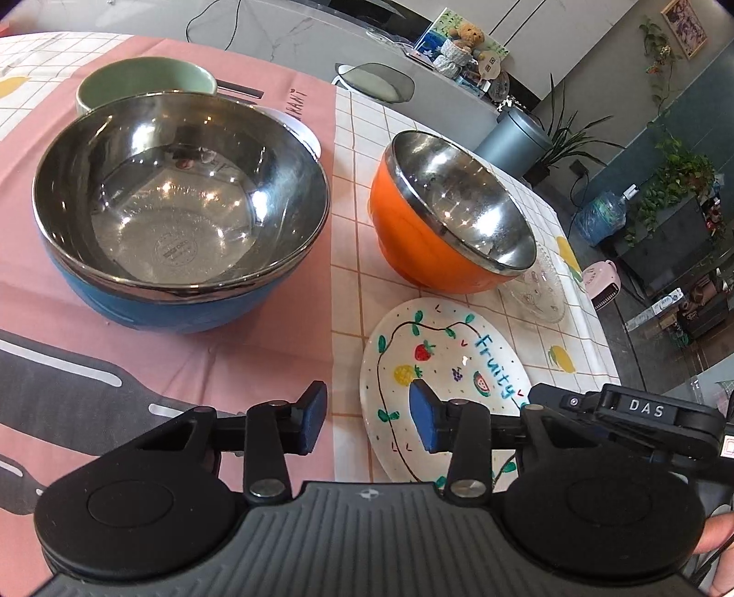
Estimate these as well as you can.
Input: Give me the direct distance from pixel (505, 96) to the fruit plate at (443, 363). Write 'unknown' for anything that's not in the picture.
Output: 1.702 metres
Input: Give me the depth of the blue bowl at (184, 308). Write 'unknown' for anything that's not in the picture.
Output: Estimated at 0.097 metres.
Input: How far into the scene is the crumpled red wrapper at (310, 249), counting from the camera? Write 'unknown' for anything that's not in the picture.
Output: unknown
Input: Point to the green bowl. Write 'unknown' for anything that's not in the picture.
Output: (147, 83)
